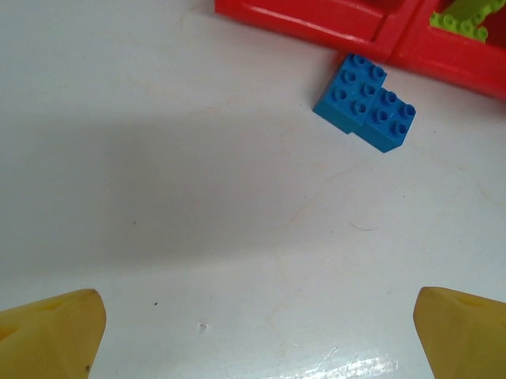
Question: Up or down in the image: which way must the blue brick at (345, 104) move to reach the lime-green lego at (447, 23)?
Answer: up

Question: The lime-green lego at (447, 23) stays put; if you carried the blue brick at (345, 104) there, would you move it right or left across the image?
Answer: right

